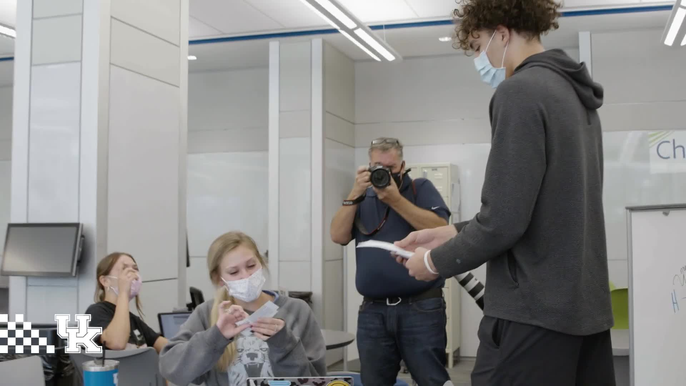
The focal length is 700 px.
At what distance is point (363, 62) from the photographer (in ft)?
27.0

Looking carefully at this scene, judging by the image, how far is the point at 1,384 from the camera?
77.7 inches

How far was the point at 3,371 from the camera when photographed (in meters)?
2.00

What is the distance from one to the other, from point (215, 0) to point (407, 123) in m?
2.81

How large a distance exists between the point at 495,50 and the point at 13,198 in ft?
11.3

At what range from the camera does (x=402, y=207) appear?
3.27m

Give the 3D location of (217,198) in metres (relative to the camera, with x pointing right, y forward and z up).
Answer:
(-1.50, 8.34, -0.06)

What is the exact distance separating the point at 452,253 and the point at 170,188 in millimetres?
3413

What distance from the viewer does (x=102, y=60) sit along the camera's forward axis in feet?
13.0

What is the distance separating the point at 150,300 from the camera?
4.32 m

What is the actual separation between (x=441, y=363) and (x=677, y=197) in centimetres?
485

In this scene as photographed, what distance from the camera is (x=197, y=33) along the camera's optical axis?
7184 millimetres

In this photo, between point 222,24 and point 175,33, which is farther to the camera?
point 222,24

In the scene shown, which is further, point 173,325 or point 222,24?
point 222,24

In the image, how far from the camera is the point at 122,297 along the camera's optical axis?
10.5 feet

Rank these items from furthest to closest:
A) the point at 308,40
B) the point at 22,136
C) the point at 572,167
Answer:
the point at 308,40
the point at 22,136
the point at 572,167

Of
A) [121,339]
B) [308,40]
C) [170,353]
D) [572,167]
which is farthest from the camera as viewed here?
[308,40]

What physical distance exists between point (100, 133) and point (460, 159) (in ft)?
15.4

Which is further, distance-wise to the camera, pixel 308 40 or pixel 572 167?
pixel 308 40

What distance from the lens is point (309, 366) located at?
223 centimetres

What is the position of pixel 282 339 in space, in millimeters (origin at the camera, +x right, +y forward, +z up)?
(-182, 2113, -441)

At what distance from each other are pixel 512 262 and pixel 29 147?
349 cm

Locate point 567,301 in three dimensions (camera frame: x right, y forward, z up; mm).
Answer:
(438, 1366, -213)
